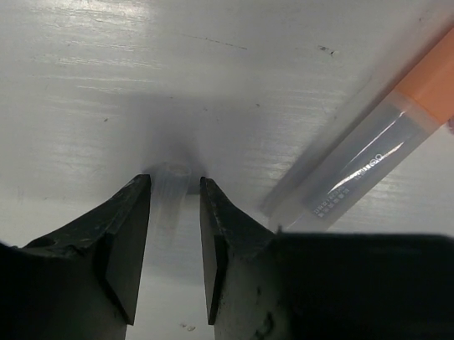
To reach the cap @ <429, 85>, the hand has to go right.
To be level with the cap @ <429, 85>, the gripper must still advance 0.5 in.
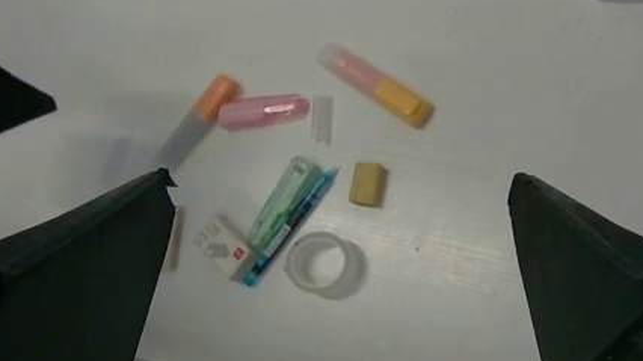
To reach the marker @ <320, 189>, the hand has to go left.
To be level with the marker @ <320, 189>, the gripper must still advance 7.2 in.
